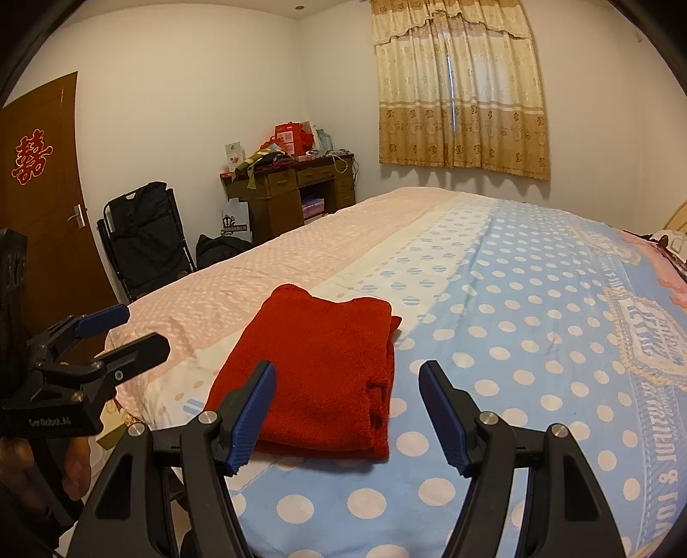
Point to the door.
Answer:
(43,193)

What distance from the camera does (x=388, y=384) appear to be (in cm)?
22.4

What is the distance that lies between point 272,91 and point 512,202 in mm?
2303

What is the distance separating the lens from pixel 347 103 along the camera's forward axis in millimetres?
2075

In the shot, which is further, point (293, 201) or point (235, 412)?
point (293, 201)

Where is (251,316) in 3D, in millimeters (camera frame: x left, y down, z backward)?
(158, 36, -417)

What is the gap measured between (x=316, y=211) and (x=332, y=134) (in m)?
0.96

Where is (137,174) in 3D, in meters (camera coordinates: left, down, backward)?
(1.446, -0.837, -1.245)

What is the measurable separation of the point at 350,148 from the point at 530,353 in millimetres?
2553

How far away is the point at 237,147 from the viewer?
168.5cm

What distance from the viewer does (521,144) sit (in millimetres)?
1433

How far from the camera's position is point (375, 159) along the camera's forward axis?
7.397 ft

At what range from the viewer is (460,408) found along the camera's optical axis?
3.26 inches

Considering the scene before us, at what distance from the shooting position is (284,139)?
2.04 meters

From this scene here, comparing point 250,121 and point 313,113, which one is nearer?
point 250,121

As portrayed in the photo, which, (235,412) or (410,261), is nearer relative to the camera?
(235,412)

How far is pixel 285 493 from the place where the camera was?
0.17 meters

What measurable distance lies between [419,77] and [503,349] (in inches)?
90.58
